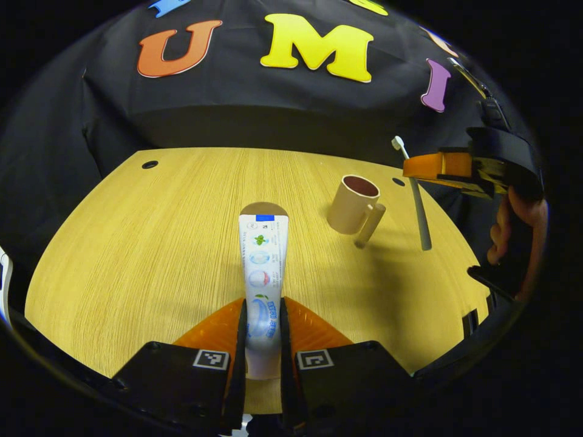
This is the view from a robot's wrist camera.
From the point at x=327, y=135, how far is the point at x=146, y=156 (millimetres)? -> 599
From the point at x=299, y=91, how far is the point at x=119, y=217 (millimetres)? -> 590
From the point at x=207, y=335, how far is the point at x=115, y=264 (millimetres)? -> 258
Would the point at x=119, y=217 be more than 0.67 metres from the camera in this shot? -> no
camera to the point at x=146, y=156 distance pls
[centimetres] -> 46.9
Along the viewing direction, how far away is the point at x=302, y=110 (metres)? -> 0.506
